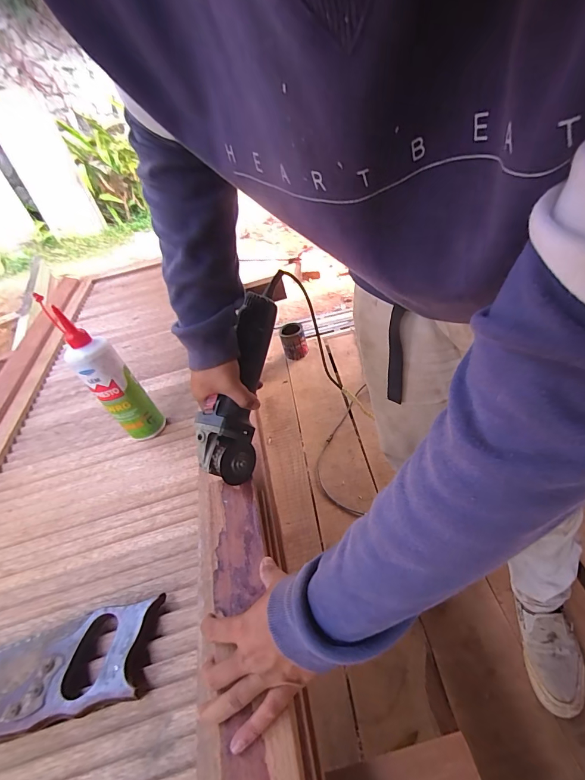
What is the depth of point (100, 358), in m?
0.558
